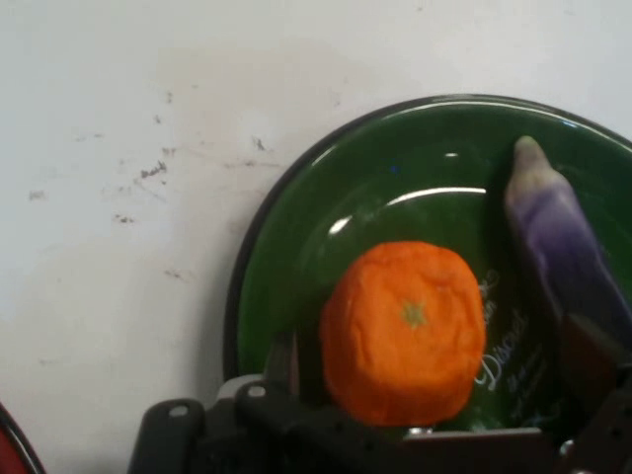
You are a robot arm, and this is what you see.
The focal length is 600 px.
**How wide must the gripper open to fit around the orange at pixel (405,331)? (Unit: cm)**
6 centimetres.

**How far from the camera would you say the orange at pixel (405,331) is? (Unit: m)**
0.20 metres.

